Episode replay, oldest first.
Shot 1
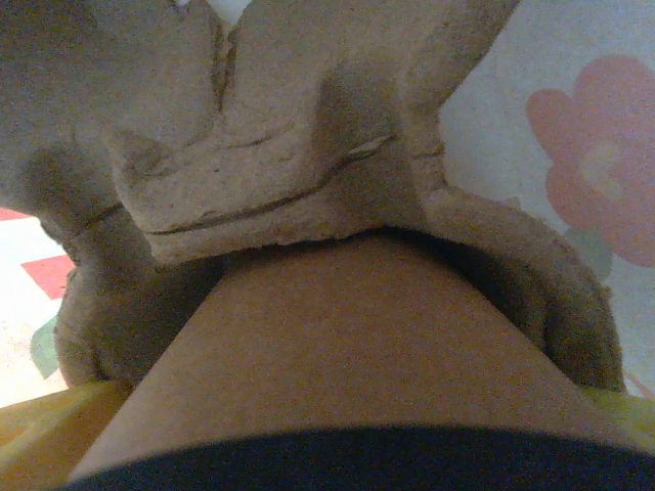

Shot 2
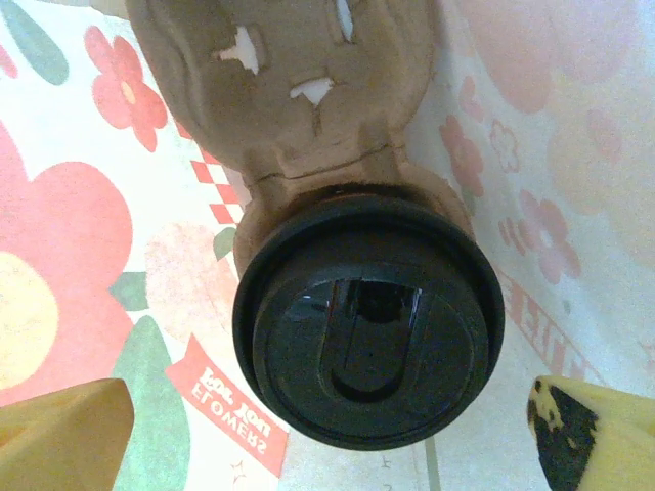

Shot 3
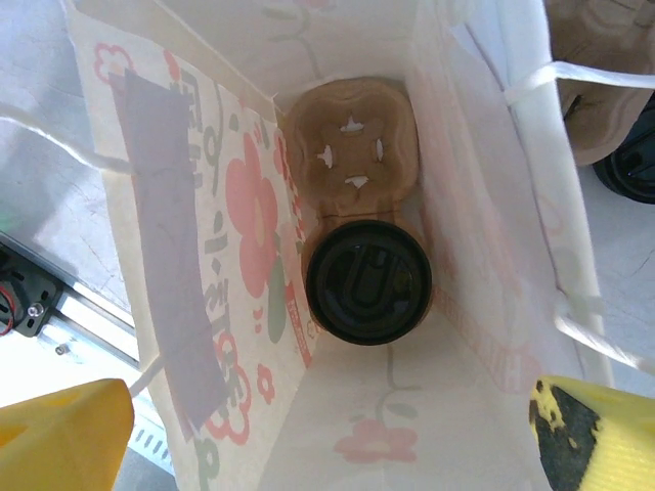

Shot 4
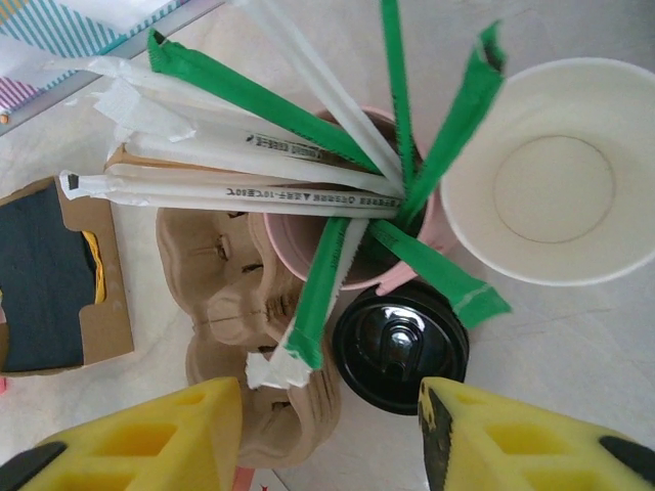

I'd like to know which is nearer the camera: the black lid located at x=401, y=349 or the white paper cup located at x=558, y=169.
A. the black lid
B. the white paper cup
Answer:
B. the white paper cup
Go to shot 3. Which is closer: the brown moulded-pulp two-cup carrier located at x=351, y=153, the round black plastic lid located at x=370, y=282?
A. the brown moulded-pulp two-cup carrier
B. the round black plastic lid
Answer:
B. the round black plastic lid
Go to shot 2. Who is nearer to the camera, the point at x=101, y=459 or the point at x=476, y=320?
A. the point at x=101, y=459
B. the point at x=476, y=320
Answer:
A. the point at x=101, y=459
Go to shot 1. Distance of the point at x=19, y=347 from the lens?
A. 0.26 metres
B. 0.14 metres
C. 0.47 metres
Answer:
B. 0.14 metres
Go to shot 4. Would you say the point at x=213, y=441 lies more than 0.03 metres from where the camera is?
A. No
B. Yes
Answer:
B. Yes
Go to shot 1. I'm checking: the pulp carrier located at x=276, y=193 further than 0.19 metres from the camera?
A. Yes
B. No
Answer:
B. No
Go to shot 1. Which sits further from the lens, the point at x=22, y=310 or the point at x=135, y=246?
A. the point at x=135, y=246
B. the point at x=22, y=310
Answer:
B. the point at x=22, y=310
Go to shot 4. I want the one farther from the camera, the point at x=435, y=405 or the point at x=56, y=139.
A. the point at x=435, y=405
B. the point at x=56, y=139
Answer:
B. the point at x=56, y=139
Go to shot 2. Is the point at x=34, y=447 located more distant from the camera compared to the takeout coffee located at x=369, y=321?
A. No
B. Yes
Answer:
A. No
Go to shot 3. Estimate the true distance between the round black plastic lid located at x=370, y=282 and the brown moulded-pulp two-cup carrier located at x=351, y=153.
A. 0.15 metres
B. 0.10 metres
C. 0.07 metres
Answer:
A. 0.15 metres
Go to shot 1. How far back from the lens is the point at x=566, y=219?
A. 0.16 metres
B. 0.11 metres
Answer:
B. 0.11 metres
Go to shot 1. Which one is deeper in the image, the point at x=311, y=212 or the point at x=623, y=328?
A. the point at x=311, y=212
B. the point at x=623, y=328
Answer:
B. the point at x=623, y=328
